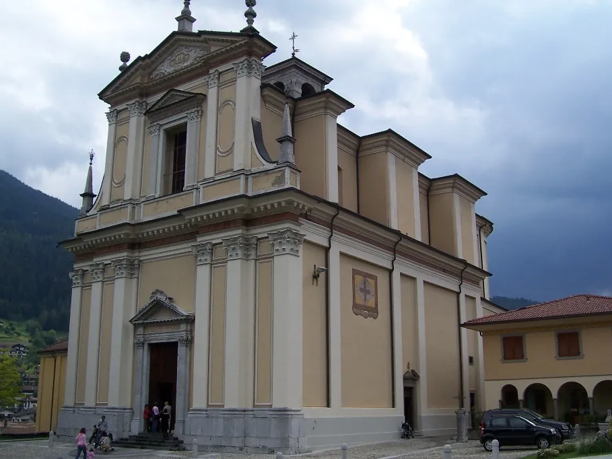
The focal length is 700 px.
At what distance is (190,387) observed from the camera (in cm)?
2571

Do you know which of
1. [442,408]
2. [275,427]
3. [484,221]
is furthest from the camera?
[484,221]

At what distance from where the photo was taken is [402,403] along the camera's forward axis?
2873cm

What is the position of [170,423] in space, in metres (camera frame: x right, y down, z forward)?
(-5.11, 7.33, 26.52)

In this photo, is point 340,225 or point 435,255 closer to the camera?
point 340,225

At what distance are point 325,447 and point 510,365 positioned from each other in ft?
32.9

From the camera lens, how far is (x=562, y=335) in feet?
93.9

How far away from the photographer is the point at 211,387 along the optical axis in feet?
80.0

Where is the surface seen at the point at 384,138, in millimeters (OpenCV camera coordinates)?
(3515, -4072, 31313)

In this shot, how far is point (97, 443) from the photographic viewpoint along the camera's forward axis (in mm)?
24970

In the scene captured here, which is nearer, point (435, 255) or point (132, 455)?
point (132, 455)

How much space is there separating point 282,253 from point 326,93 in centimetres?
738

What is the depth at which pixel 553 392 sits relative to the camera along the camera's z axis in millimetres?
28488

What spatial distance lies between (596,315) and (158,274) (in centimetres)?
1734

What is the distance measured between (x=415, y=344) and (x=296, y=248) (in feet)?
31.9

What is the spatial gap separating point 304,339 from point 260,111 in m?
9.22

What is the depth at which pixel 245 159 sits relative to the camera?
25.9 meters

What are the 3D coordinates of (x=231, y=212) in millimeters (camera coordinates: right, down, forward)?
(-2660, -612, 24996)

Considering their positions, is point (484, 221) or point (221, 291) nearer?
point (221, 291)

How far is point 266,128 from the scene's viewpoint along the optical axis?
91.2 ft

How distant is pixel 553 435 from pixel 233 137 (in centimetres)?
1512

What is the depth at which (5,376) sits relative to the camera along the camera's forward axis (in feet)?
153

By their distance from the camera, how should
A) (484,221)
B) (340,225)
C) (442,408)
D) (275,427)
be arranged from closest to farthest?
(275,427) → (340,225) → (442,408) → (484,221)
